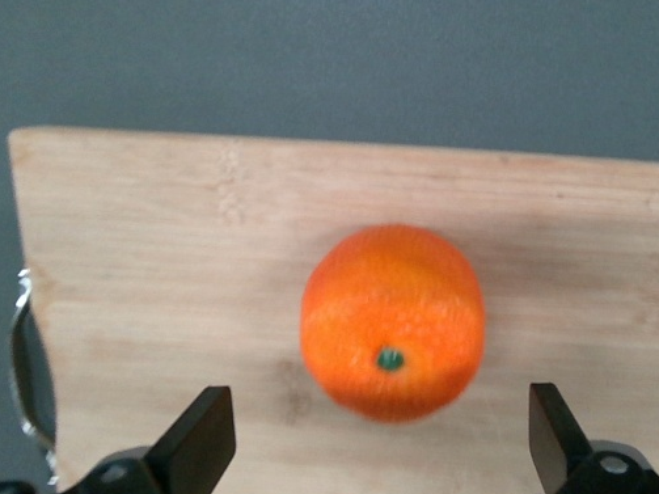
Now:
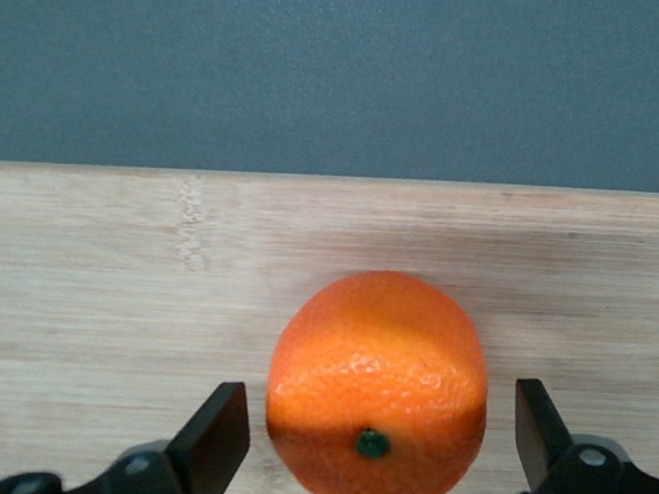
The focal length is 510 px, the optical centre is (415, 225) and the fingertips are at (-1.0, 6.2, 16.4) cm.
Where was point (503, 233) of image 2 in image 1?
[501, 193]
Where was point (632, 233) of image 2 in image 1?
[611, 195]
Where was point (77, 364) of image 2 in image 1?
[128, 306]
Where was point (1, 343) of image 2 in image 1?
[62, 286]
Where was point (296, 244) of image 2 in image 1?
[321, 201]
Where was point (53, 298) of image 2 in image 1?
[107, 247]
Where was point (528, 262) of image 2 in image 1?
[522, 219]
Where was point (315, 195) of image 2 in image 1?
[338, 159]
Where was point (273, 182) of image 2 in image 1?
[301, 147]
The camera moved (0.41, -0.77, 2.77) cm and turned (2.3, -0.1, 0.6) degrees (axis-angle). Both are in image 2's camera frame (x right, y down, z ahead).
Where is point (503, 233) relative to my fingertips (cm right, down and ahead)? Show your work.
In image 1: (501, 193)
Lens distortion: small
With the camera's turn undone = (501, 193) rotated by (-2.3, 0.1, -0.6) degrees = (502, 213)
Parallax in y = 213 - 233 = -20 px
Pixels from centre = 213 - 225 = -12 px
Depth = (focal length · move down - pixels from centre · move ahead) / parallax = (510 · (-0.77) - (-12) · 2.77) / (-20) = (-392.7 - (-33.24)) / (-20) = -359.46 / (-20) = 18.0 cm
Right of the camera = (x - centre x) · depth / focal length = (503 - 415) · 18.0 / 510 = 3.1 cm
Down from the camera = (y - centre y) · depth / focal length = (233 - 225) · 18.0 / 510 = 0.3 cm
Offset = (right, down, depth) - fingertips = (3.1, 0.3, 18.0) - (-1.0, 6.2, 16.4) = (4.1, -5.9, 1.6) cm
Between the fingers? no
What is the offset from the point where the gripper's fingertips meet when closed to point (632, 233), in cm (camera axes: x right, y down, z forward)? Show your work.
In image 1: (611, 195)
Lens distortion: small, but the point shifts too little to triangulate reliably
Depth ≈ 17.5 cm
Right of the camera = (x - centre x) · depth / focal length = (632 - 415) · 17.5 / 510 = 7.4 cm
Down from the camera = (y - centre y) · depth / focal length = (233 - 225) · 17.5 / 510 = 0.3 cm
Offset = (right, down, depth) - fingertips = (7.4, 0.3, 17.5) - (-1.0, 6.2, 16.4) = (8.4, -5.9, 1.1) cm
Between the fingers? no
